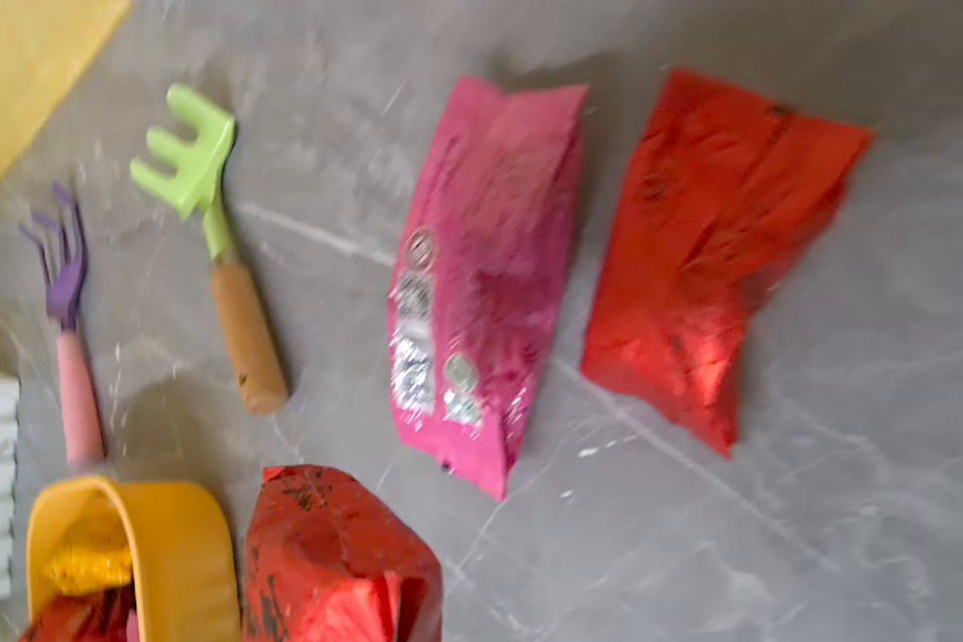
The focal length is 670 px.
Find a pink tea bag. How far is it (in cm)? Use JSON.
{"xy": [477, 292], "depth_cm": 22.9}
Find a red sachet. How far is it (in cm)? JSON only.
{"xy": [741, 168], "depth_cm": 17.8}
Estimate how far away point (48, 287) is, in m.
0.571
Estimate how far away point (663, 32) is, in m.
0.227
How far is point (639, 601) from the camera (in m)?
0.229
